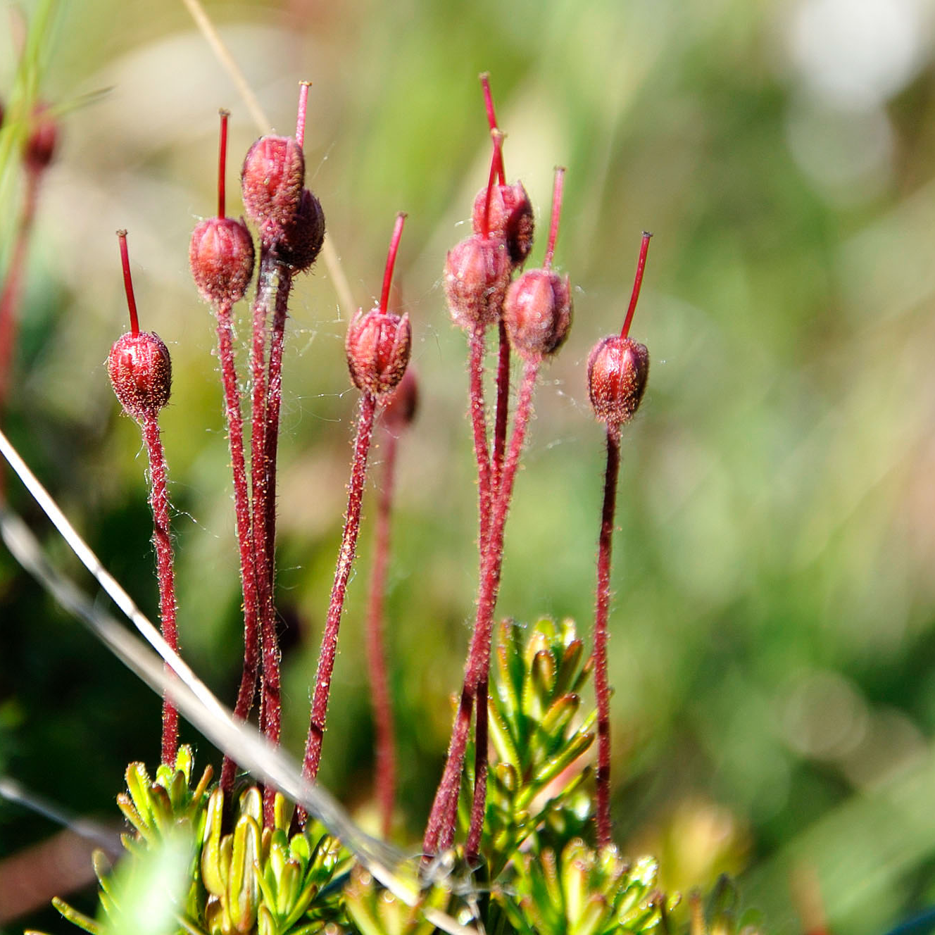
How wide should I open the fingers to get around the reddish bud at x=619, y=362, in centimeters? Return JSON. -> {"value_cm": 0.3}
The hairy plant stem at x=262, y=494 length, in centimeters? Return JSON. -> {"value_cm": 3.2}
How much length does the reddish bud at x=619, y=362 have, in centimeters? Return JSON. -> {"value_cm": 1.1}
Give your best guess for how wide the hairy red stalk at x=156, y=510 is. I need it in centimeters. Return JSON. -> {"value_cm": 0.1}
